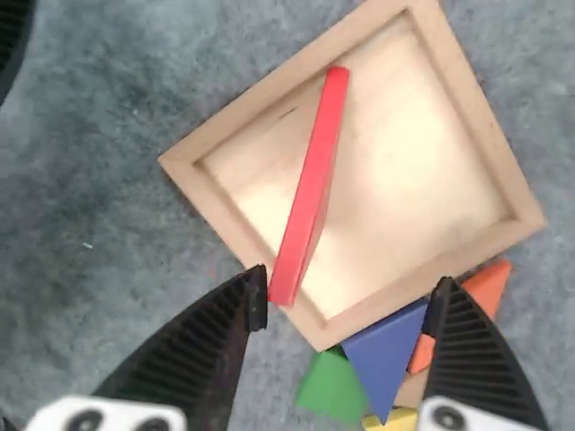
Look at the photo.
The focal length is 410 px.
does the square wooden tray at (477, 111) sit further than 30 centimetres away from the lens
No.
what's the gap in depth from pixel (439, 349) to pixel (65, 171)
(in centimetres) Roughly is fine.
9
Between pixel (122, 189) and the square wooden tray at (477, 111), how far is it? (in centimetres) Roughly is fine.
15
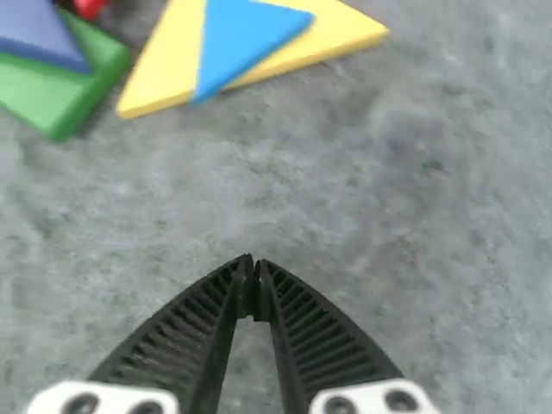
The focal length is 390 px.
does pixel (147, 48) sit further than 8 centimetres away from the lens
Yes.
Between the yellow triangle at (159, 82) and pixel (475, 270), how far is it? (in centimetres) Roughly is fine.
13
